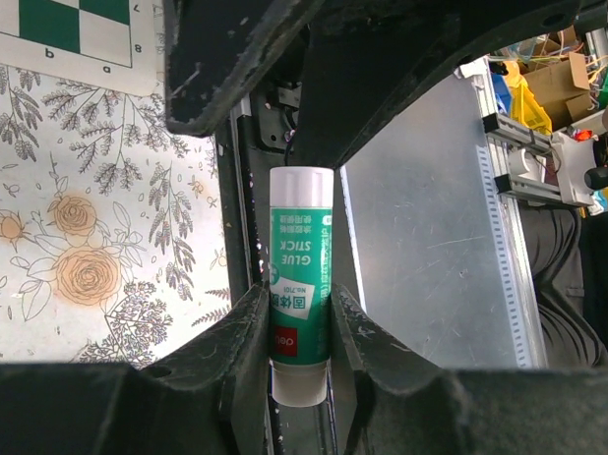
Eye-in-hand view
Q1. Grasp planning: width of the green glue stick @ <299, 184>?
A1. Around 18 millimetres

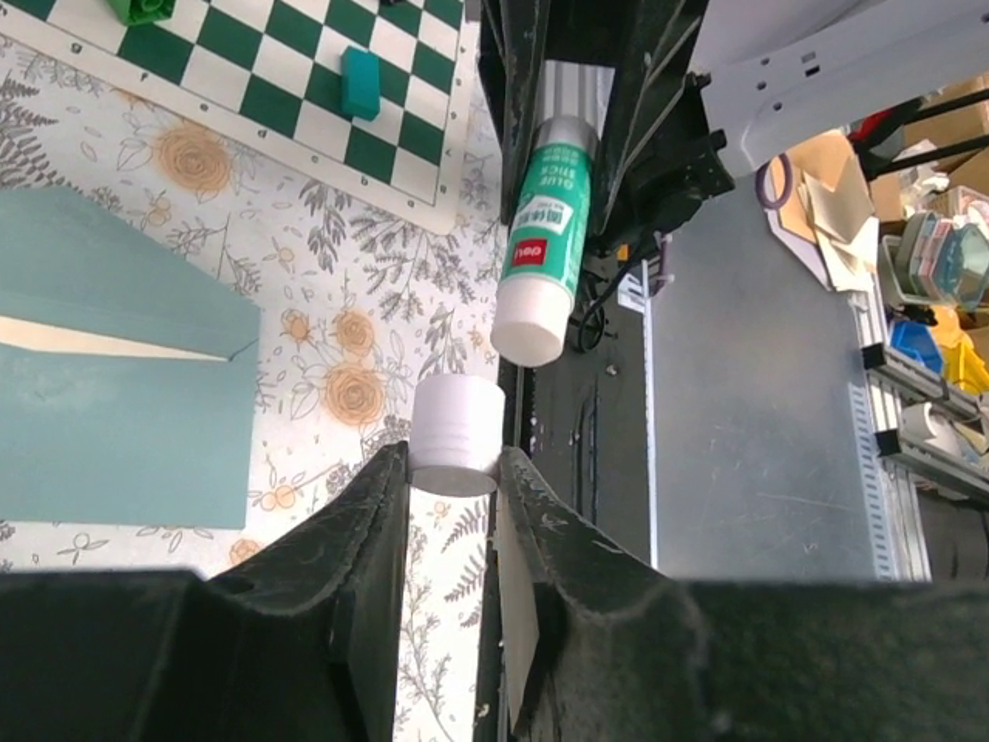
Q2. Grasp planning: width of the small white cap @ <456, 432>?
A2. Around 18 millimetres

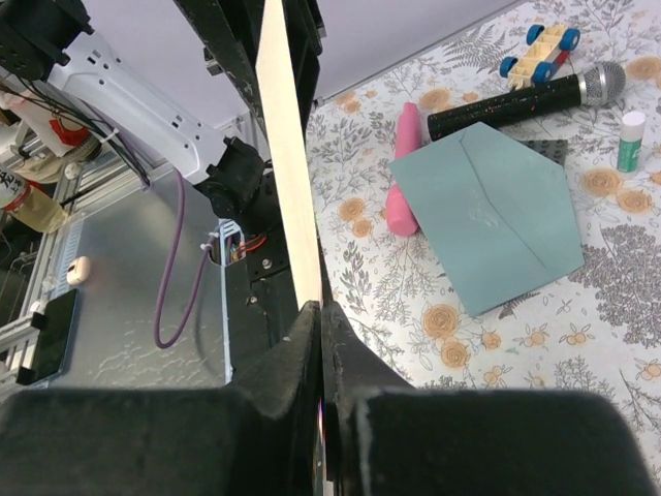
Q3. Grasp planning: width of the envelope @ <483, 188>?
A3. Around 162 millimetres

